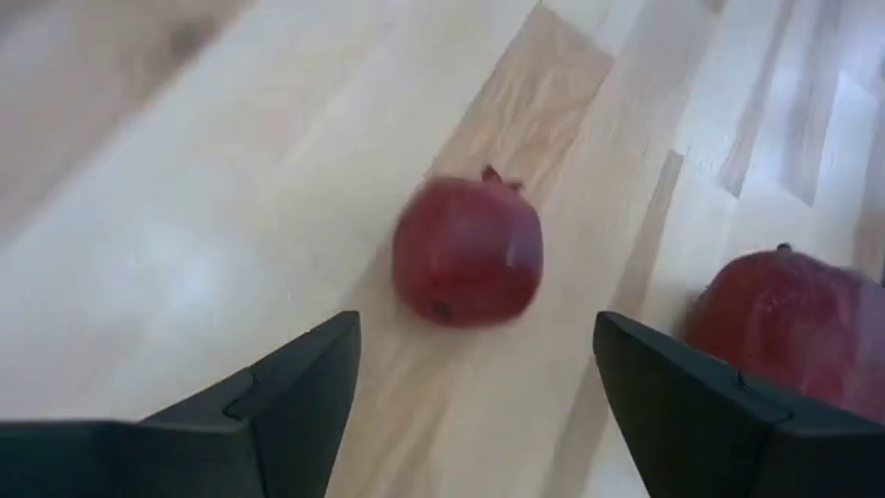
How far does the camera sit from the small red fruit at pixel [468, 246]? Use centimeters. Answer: 11.5 cm
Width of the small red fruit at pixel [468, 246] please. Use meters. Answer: 0.043 m
